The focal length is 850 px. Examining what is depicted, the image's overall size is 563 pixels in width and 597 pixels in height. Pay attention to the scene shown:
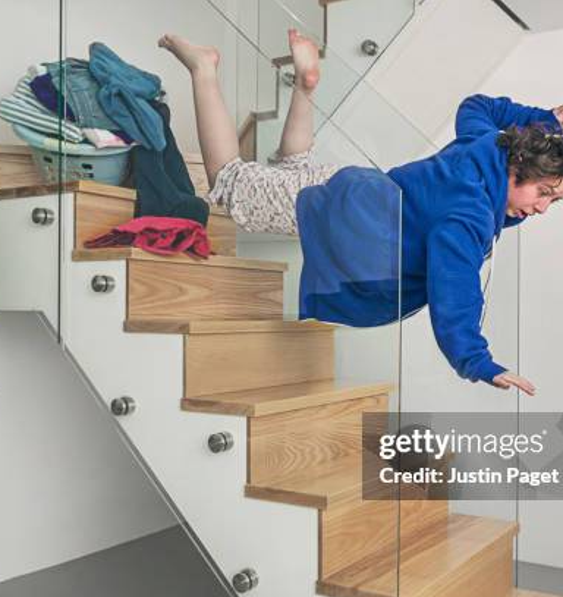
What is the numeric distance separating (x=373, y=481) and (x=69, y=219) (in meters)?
1.09

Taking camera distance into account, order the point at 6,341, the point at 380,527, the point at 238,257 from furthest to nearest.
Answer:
the point at 6,341, the point at 238,257, the point at 380,527

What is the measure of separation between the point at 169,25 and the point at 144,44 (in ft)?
0.34

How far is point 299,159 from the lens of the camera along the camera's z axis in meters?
2.04

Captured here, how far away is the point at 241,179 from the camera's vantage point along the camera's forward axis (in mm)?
2210

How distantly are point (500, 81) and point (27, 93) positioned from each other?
1974 millimetres

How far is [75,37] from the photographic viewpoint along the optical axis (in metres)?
2.40

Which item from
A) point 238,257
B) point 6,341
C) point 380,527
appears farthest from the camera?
point 6,341

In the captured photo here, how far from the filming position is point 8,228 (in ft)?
8.06

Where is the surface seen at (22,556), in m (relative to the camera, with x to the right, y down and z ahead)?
(-0.95, 0.95, 3.12)

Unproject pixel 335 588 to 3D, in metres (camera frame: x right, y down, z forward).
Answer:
(0.12, 0.64, 1.84)

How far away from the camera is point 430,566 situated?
81.7 inches

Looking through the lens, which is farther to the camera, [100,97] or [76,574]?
[76,574]

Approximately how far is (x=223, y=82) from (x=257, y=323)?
0.67 metres

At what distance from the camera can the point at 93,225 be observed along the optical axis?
236 centimetres

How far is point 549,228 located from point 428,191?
1501 millimetres

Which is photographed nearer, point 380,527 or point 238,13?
point 380,527

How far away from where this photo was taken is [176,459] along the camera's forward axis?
207 cm

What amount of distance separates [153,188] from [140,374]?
601 mm

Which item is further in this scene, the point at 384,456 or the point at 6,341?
the point at 6,341

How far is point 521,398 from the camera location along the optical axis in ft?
10.9

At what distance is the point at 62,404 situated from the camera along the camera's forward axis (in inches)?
128

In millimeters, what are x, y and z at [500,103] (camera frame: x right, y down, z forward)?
(698, -621, 2677)
